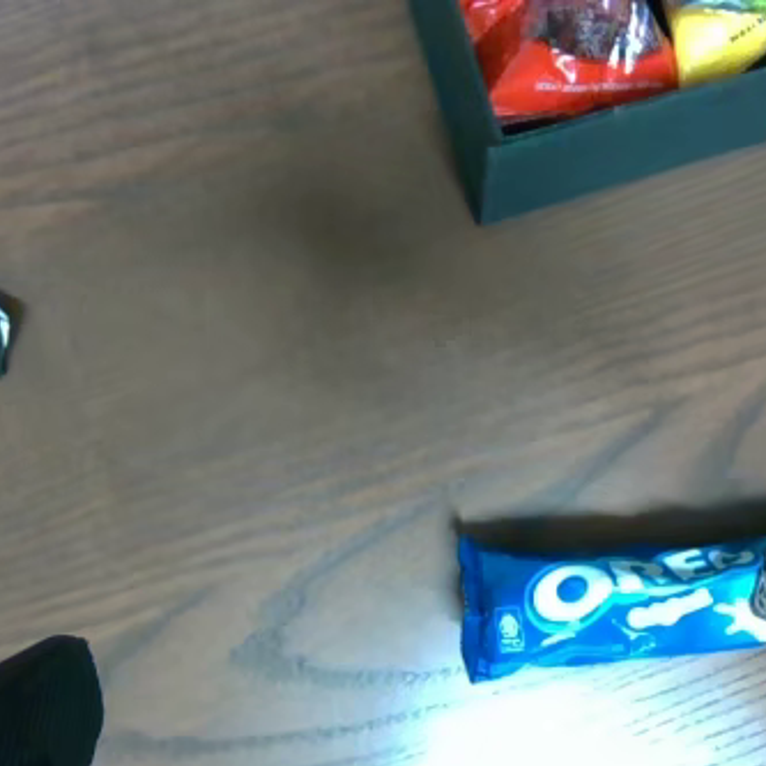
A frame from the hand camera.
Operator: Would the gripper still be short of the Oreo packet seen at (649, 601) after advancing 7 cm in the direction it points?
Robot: yes
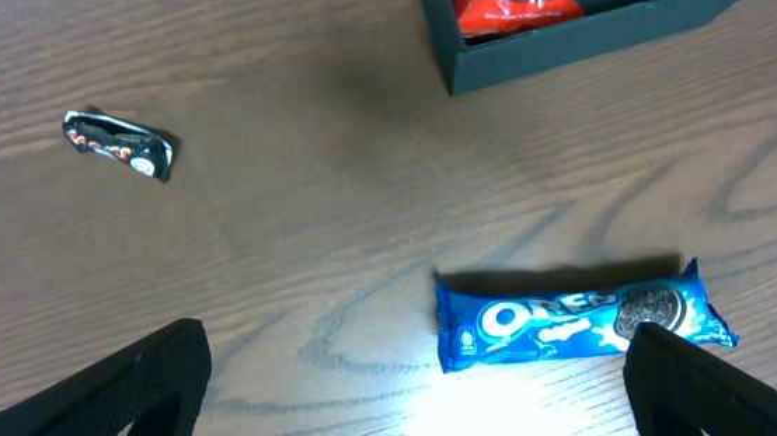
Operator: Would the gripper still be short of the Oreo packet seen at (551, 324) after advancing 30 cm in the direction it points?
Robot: no
